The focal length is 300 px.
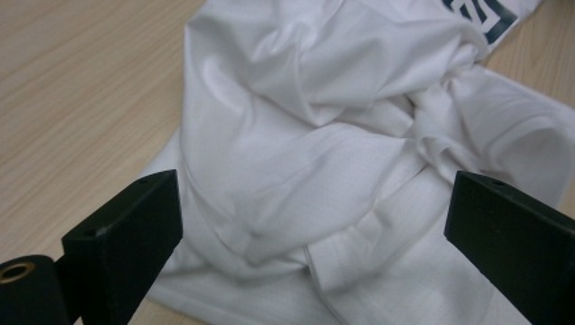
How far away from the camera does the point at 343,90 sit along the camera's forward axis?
190 mm

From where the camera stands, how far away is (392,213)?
0.163 meters

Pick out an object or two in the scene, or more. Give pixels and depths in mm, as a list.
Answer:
- bunched white fabric [319, 156]: 178 mm

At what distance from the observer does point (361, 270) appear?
5.80 inches

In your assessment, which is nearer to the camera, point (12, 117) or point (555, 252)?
point (555, 252)

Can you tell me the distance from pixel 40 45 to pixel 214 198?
6.69 inches

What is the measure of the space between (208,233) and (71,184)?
79 mm

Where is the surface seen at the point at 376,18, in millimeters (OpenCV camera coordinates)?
(60, -98, 198)

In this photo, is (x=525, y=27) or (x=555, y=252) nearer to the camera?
(x=555, y=252)

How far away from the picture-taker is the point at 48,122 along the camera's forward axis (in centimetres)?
17.3

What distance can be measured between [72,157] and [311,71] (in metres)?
0.148

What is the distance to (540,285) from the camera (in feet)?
0.218

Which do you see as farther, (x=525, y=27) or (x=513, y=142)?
(x=525, y=27)

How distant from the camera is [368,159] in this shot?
0.179m

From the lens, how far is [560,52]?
0.240 meters

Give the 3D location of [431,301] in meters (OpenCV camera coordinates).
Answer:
(0.070, 0.068, 0.142)

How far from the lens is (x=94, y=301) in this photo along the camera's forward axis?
0.061 metres

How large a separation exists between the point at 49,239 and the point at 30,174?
0.041 metres
